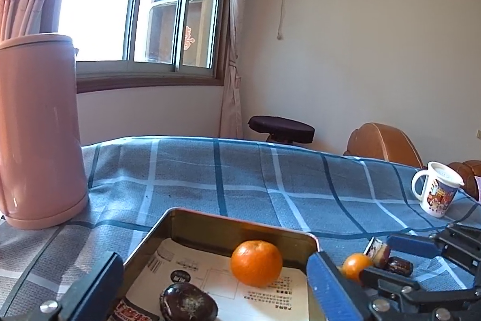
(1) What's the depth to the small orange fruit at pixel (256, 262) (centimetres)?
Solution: It's roughly 20.2 centimetres from the lens.
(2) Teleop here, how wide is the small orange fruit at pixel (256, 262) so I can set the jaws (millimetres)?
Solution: Best guess: 46 millimetres.
